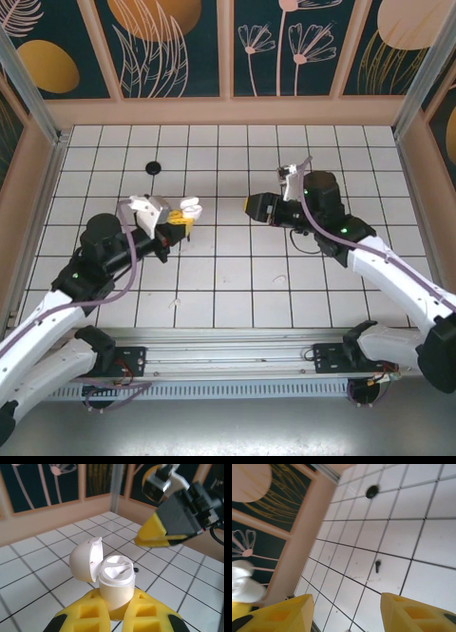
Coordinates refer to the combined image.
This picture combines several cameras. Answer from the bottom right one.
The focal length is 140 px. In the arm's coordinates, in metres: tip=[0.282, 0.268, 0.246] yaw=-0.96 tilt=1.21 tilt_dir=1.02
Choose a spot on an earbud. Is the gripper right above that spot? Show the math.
Earbud: pixel (377, 565)
Going straight down, the gripper lands at: (449, 621)
Error right in the image ≈ -0.113 m
Error up in the image ≈ 0.139 m
Image right, in the arm's axes = (cos(yaw), sin(yaw)) = (cos(-0.96), sin(-0.96)) = (0.574, -0.819)
Image up, in the arm's axes = (-sin(yaw), cos(yaw)) = (0.819, 0.574)
Move = error right × image right + error up × image up = -0.113 × (0.574, -0.819) + 0.139 × (0.819, 0.574) = (0.049, 0.172) m
Goal = tip + move = (0.282, 0.268) + (0.049, 0.172) = (0.331, 0.440) m
Distance to move = √(0.049² + 0.172²) = 0.179 m
Lined up (within 0.02 m)? 0.179 ≥ 0.02, so no
